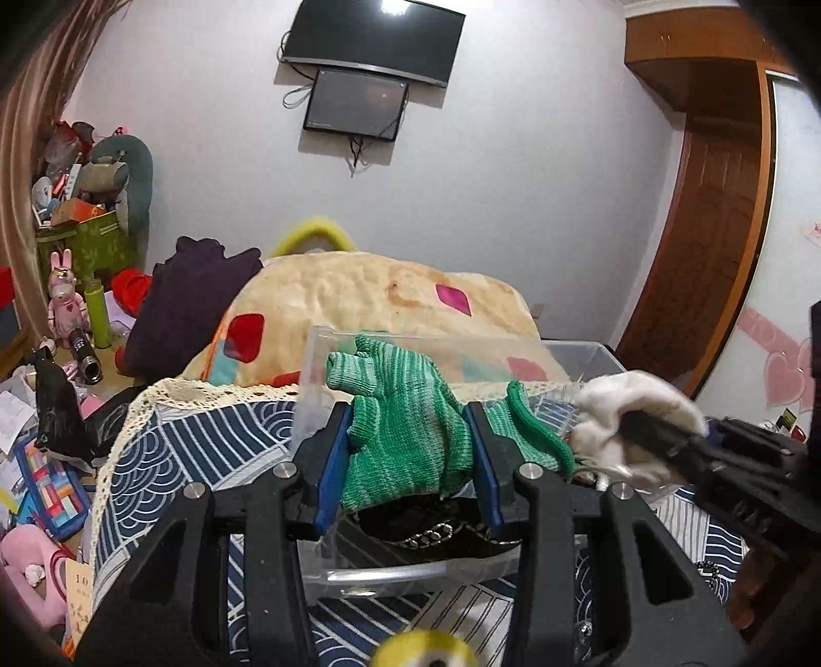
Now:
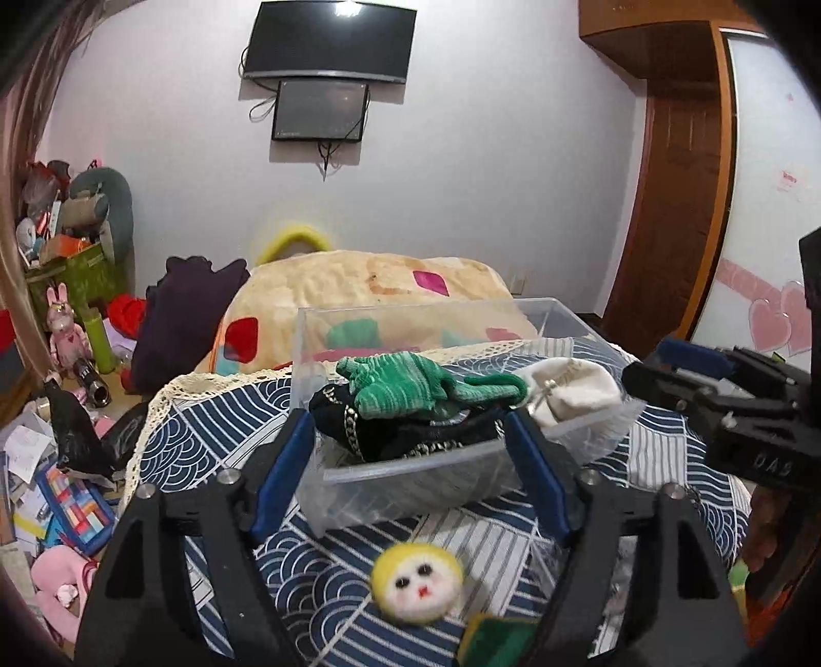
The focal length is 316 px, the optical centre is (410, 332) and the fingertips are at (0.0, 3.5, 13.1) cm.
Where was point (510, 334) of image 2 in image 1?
[535, 368]
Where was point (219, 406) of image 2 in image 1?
[205, 425]
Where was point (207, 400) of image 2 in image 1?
[191, 416]
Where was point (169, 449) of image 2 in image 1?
[143, 468]
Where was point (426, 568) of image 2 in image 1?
[439, 663]
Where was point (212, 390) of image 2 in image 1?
[201, 400]
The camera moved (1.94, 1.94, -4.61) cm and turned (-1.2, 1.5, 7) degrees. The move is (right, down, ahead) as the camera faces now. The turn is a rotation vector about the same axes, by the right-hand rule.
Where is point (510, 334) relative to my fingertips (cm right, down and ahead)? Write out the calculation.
Same point in image 1: (535, 368)
Lens distortion: too large to triangulate
Depth ~ 32.1 cm
Right of the camera ~ 10.5 cm
Down from the camera ~ 0.2 cm
From the fingertips = (right, down, depth) - fingertips = (10.5, 0.2, 32.1) - (0.0, 3.5, 13.1) = (10.5, -3.3, 19.0) cm
Between the fingers? no
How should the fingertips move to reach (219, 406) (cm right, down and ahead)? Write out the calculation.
Same point in image 1: (205, 425)
Lens distortion: too large to triangulate
Depth ~ 24.0 cm
Right of the camera ~ -17.1 cm
Down from the camera ~ 6.6 cm
From the fingertips = (right, down, depth) - fingertips = (-17.1, 6.6, 24.0) - (0.0, 3.5, 13.1) = (-17.1, 3.1, 10.9) cm
Between the fingers? no
